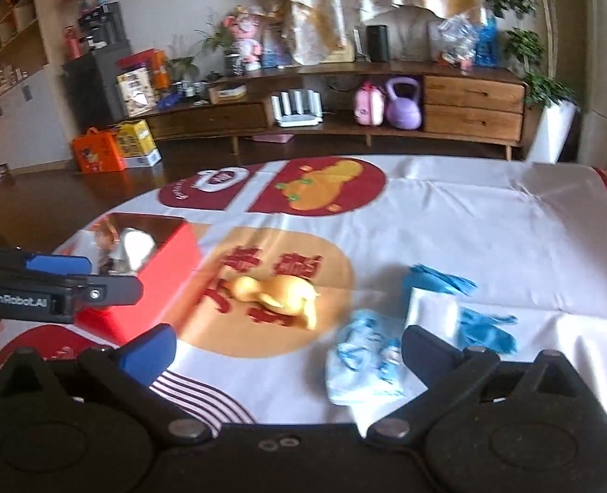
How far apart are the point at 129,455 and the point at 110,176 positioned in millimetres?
2567

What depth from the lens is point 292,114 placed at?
1.931 m

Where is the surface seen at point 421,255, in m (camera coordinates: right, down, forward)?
(0.151, 0.011, 0.432)

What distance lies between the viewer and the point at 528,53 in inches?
49.46

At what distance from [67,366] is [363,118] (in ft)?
5.880

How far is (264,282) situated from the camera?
0.388 metres

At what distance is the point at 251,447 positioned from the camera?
52mm

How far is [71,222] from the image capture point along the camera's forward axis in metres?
1.736

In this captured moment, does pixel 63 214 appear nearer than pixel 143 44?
Yes

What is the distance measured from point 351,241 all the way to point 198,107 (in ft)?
5.820

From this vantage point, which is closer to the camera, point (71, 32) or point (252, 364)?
point (252, 364)

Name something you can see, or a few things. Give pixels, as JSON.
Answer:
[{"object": "red box", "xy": [149, 293]}]

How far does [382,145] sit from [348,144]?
20.2 cm

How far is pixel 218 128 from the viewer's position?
6.425 ft

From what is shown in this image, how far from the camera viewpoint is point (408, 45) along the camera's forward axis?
1.654 meters

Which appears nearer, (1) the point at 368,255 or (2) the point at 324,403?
(2) the point at 324,403

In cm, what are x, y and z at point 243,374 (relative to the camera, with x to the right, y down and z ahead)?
(-5.8, 12.6, 32.3)

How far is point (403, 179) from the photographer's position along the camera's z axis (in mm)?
587
